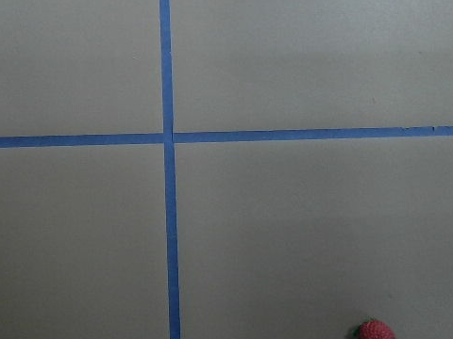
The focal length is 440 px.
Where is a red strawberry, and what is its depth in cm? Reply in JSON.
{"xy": [377, 337], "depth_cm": 38.8}
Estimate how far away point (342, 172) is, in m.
0.427
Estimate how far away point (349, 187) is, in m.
0.426
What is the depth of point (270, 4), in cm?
43.9
